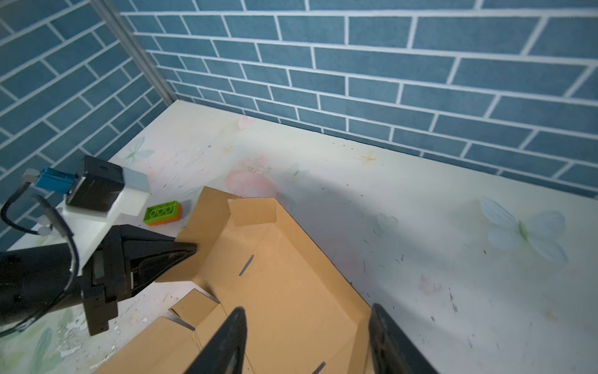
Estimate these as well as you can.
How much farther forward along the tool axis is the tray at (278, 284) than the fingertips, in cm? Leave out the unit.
12.8
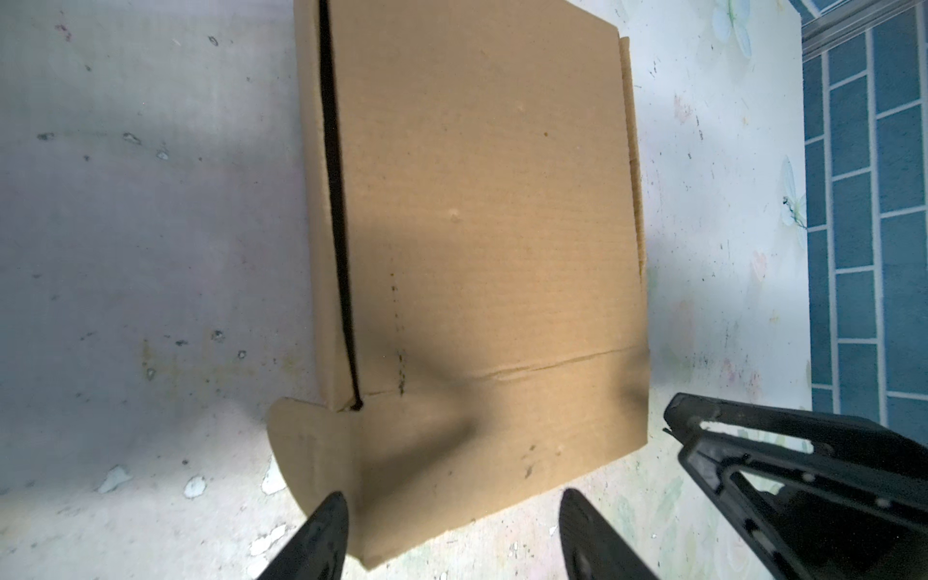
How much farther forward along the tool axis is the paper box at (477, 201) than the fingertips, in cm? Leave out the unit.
6.4
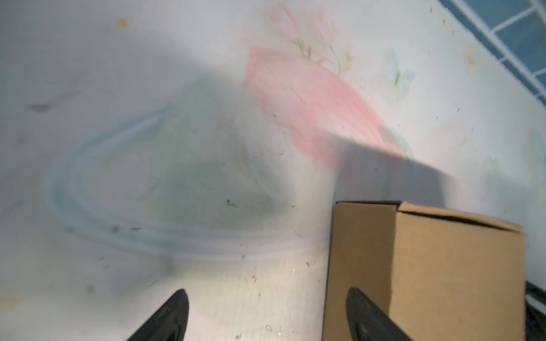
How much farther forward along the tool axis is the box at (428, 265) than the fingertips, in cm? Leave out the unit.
1.9
